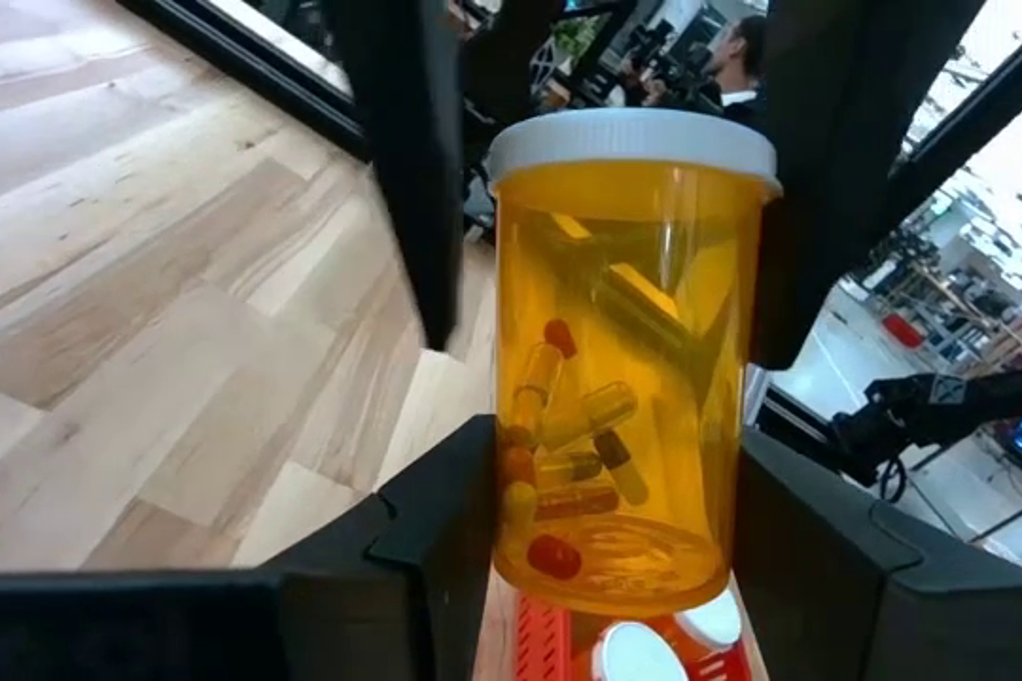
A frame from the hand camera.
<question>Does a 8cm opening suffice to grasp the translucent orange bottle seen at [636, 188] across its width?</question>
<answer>Yes</answer>
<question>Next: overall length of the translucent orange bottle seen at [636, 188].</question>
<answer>6.8cm</answer>
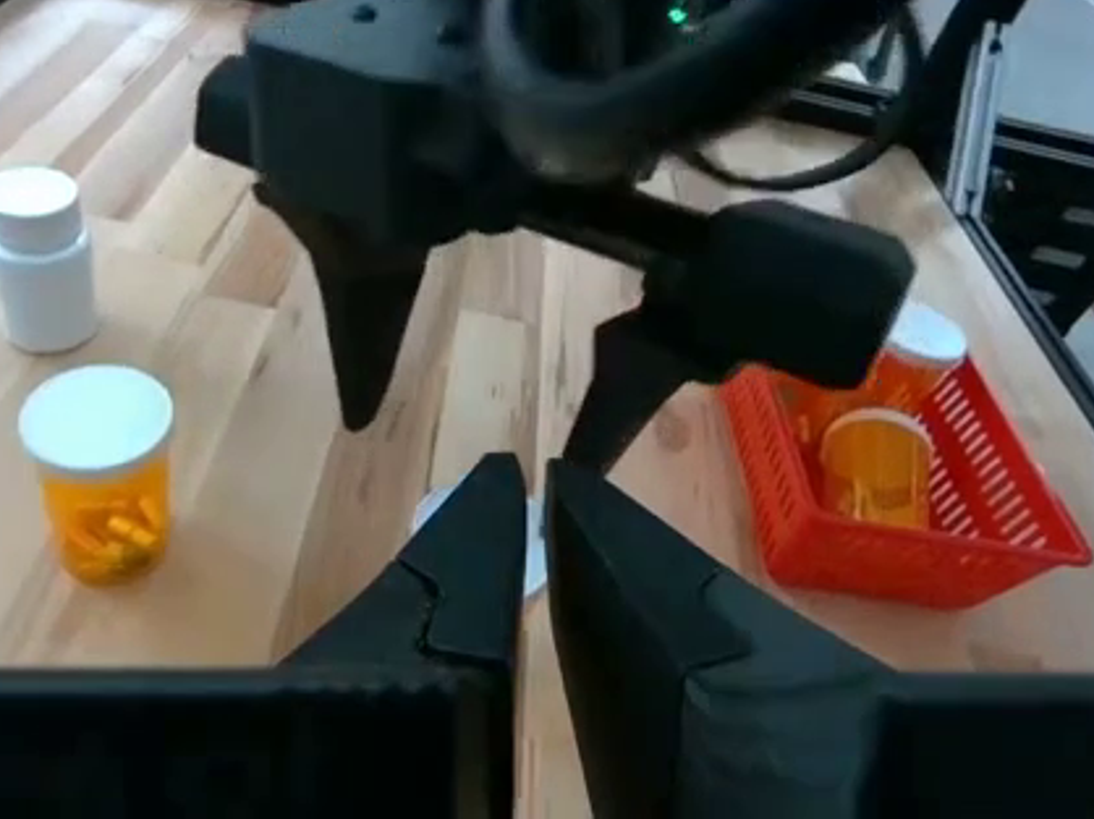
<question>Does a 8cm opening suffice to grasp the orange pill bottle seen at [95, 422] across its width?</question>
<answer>Yes</answer>
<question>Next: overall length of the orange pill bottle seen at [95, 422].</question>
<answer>7.6cm</answer>
